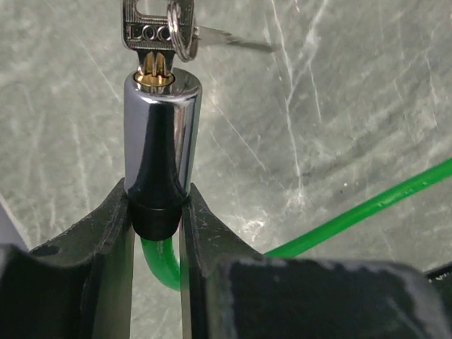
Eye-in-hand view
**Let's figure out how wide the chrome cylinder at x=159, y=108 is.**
2.2 cm

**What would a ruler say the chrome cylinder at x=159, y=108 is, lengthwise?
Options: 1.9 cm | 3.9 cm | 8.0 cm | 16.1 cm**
3.9 cm

